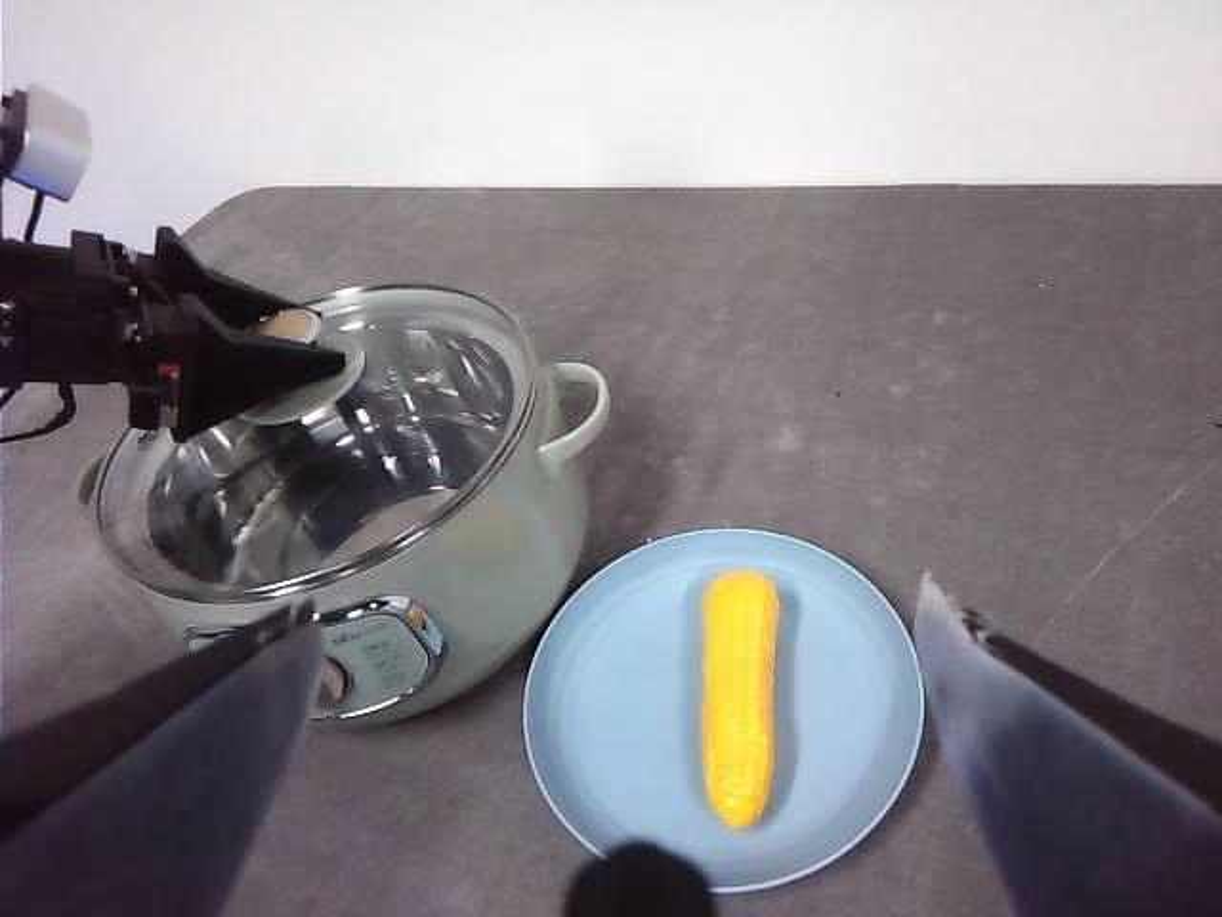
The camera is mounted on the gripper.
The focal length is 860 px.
[request] To grasp the corn, what opening width is needed? Tell me briefly.
[reply] I'd say 3.5 cm.
[request] How big is the corn along its longest side? Tell me briefly.
[reply] Roughly 12.9 cm at its longest.
[request] Guess how far the lid is from the lens. Tell me briefly.
[reply] Depth: 57.6 cm.
